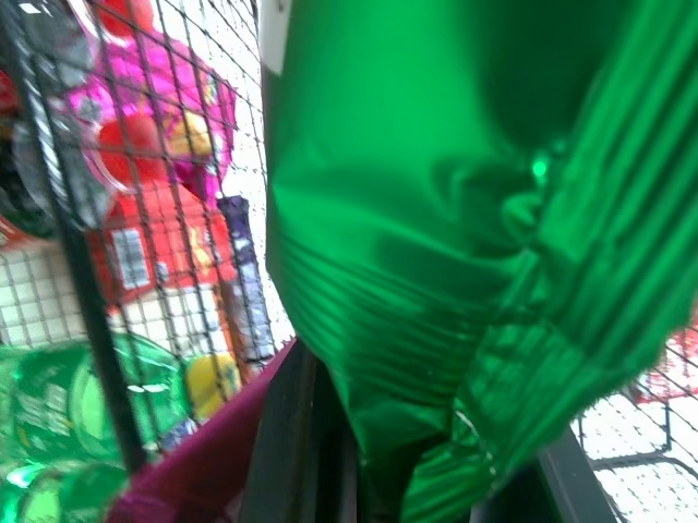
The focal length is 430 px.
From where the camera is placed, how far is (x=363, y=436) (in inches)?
2.56

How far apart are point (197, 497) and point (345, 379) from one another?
3.5 cm

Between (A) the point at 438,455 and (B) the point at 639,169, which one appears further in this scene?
(A) the point at 438,455

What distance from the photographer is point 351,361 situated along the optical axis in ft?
0.203

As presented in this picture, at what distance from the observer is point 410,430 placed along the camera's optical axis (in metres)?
0.063

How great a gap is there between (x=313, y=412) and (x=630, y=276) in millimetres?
45

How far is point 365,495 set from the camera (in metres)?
0.068

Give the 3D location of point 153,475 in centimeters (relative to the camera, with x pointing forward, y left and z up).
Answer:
(7.5, 3.4, -3.8)

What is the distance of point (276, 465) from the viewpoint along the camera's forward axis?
0.060 meters

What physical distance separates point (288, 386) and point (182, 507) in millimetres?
28

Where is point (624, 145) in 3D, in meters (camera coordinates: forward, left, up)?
(0.043, -0.028, 0.012)

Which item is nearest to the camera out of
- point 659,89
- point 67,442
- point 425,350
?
point 659,89

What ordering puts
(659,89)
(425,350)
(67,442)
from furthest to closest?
(67,442) > (425,350) > (659,89)

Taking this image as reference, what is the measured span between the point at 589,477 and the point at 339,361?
0.038 metres

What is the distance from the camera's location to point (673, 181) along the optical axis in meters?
0.041

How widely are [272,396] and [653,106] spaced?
0.201 feet

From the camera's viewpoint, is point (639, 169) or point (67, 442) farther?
point (67, 442)

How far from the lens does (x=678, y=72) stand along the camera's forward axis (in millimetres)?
39

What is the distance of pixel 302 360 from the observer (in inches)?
2.79

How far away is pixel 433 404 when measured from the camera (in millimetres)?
62

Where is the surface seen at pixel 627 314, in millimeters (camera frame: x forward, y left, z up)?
(49, -33, -6)
